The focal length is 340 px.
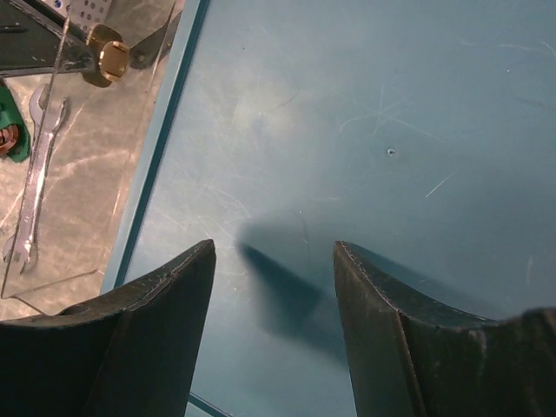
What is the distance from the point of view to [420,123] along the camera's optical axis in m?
0.14

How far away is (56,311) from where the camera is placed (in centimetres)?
40.9

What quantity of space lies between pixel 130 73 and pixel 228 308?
29.9cm

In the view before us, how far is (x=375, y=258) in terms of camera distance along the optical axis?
0.15 metres

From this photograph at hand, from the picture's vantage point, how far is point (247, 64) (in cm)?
15.7

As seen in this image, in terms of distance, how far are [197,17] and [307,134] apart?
0.254 feet

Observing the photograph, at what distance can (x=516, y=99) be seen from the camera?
0.13 meters

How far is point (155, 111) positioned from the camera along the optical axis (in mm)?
169

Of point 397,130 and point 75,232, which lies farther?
point 75,232

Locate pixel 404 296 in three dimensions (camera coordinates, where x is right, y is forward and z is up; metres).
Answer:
(0.030, 0.086, -0.023)

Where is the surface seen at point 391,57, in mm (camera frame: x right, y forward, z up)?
(44, 140, 62)

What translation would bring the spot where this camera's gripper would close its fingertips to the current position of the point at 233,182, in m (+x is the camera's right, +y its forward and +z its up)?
(-0.019, 0.014, 0.030)

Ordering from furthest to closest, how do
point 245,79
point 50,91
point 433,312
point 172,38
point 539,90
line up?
point 50,91 > point 172,38 > point 245,79 > point 539,90 > point 433,312

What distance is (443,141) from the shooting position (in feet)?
0.45

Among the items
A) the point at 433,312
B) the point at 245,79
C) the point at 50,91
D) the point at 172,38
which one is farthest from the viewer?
the point at 50,91

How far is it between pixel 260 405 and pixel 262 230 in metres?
0.09

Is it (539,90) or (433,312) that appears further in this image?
(539,90)

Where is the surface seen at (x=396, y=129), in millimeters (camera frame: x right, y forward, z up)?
(46, 142, 32)

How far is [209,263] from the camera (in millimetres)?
140

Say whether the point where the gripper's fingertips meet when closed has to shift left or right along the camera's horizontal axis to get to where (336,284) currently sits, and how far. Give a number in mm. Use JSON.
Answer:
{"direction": "right", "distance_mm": 26}

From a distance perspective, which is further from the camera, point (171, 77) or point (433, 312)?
point (171, 77)

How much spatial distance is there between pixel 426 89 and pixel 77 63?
204 mm

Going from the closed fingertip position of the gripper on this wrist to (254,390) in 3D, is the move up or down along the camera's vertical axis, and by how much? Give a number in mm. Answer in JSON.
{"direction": "down", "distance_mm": 72}

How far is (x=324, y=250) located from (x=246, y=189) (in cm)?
4.6

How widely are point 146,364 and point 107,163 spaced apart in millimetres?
347

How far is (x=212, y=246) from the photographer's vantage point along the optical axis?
0.14m

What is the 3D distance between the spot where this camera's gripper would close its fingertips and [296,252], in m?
0.01
